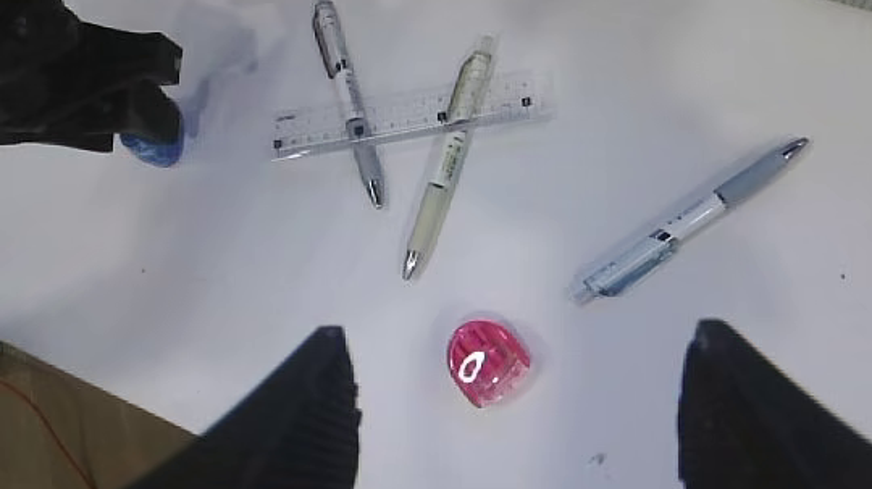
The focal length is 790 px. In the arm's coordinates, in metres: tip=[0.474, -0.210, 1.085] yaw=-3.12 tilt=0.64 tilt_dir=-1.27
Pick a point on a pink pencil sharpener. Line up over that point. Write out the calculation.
Pink pencil sharpener: at (486, 362)
Spot straight below the gripper: (621, 331)
Error right in the image ≈ -0.068 m
Error up in the image ≈ -0.015 m
Image right, in the arm's axes = (cos(yaw), sin(yaw)) = (cos(-3.12), sin(-3.12)) = (-1.000, -0.022)
Image up, in the arm's axes = (-sin(yaw), cos(yaw)) = (0.022, -1.000)
Move = error right × image right + error up × image up = -0.068 × (-1.000, -0.022) + (-0.015) × (0.022, -1.000) = (0.068, 0.016) m
Target = tip + move = (0.474, -0.210) + (0.068, 0.016) = (0.542, -0.194) m
Length of the move = √(0.068² + 0.016²) = 0.070 m
Lined up to begin with (within 0.02 m)? 0.070 ≥ 0.02, so no
